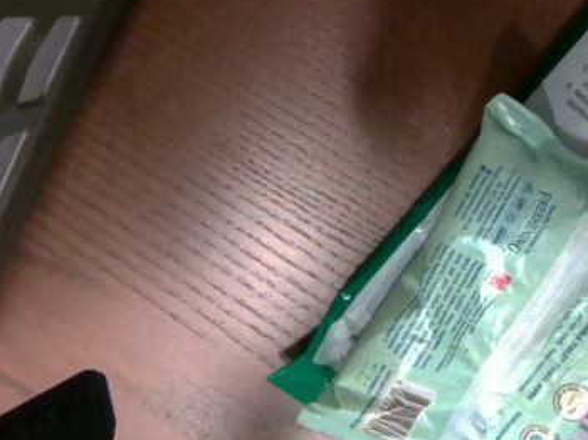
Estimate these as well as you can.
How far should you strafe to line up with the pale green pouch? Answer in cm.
right by 5.3 cm
